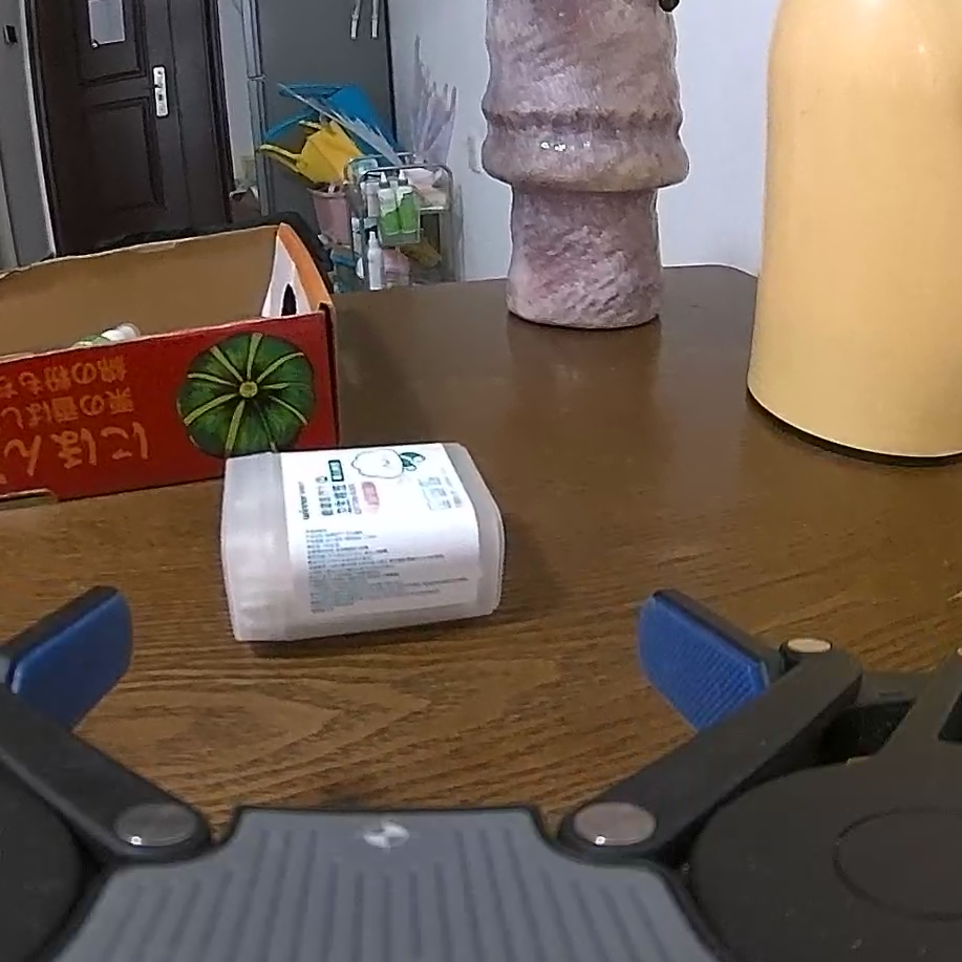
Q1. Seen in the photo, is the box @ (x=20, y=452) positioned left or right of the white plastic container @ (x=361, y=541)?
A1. left

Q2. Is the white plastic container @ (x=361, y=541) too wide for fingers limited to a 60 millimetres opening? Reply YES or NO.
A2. YES

